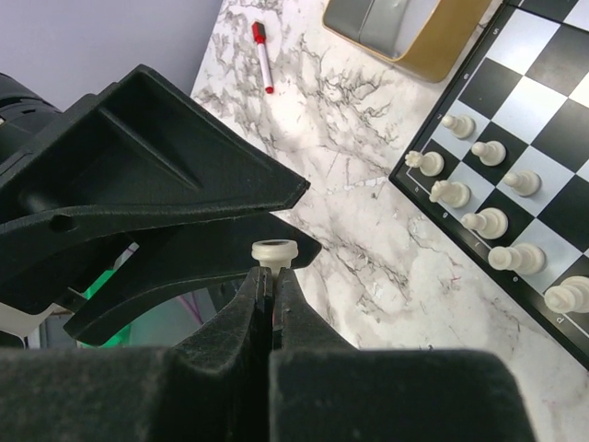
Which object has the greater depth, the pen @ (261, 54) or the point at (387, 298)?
Looks like the pen @ (261, 54).
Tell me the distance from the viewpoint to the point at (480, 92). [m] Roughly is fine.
About 0.27 m from the camera.
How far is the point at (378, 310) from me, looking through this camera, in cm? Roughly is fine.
Roughly 35 cm from the viewpoint.
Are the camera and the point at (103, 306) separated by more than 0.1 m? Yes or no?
yes
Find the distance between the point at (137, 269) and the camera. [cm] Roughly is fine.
The point at (137, 269) sits about 19 cm away.
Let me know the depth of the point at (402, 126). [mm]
The depth is 340 mm.
